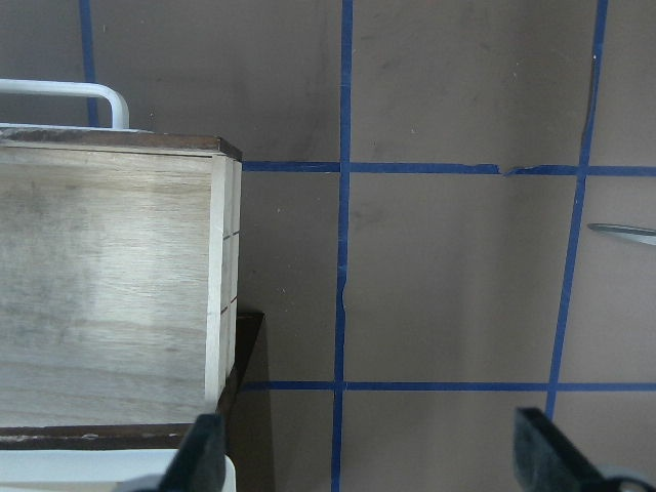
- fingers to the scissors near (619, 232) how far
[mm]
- 442 mm
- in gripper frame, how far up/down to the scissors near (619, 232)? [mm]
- up by 39 mm
